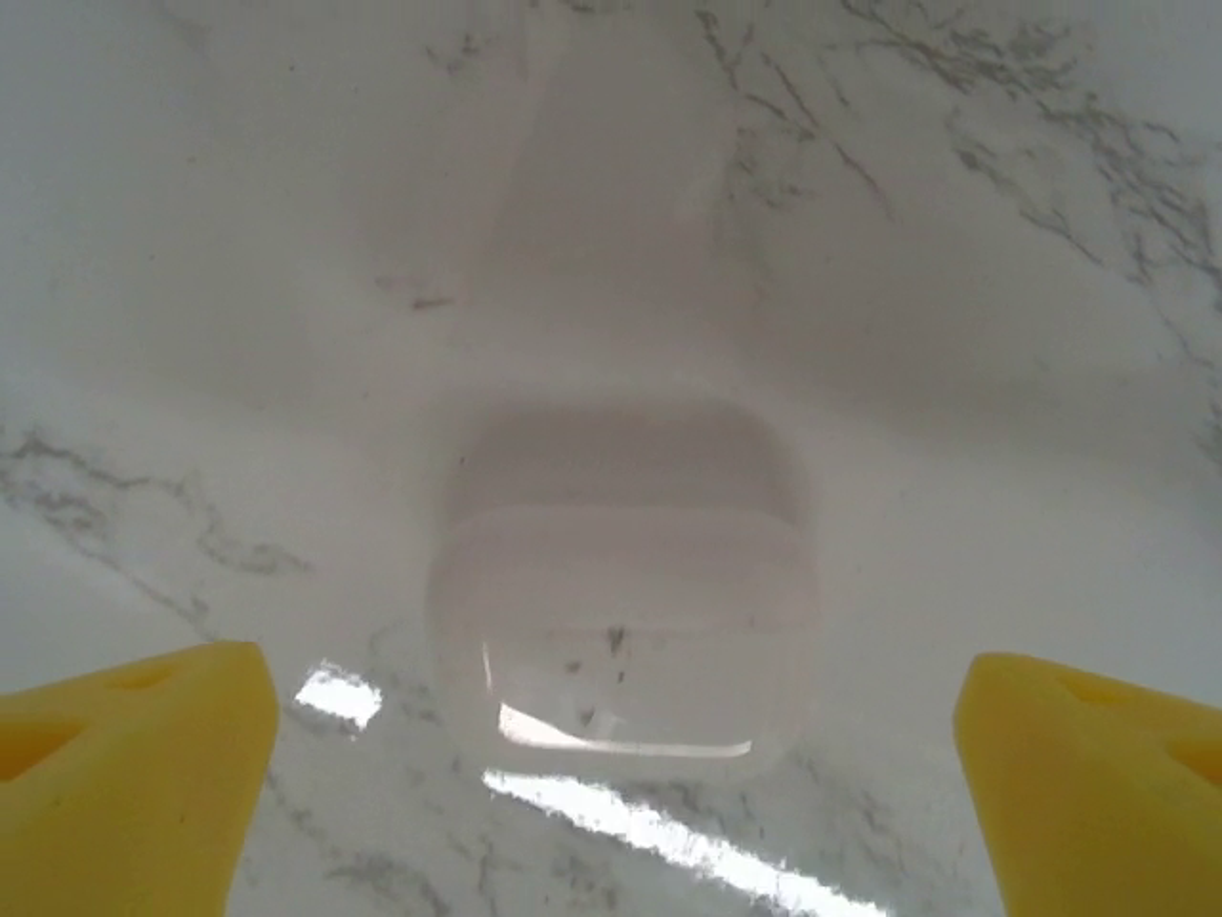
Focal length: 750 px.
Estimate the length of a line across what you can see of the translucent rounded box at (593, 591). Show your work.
True span ≈ 6.6 cm
Endpoints: (428, 591), (816, 591)
Span in pixels = 816 - 428 = 388 px
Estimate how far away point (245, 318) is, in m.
0.12
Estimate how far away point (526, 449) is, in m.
0.12
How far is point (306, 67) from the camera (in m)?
0.11
